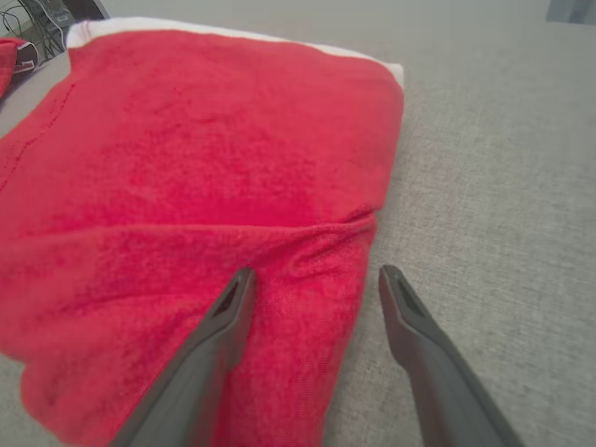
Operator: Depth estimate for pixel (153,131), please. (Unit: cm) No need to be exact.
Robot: 12
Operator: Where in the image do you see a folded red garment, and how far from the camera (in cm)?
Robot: (195,186), 11 centimeters
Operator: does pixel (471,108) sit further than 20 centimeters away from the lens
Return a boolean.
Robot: False
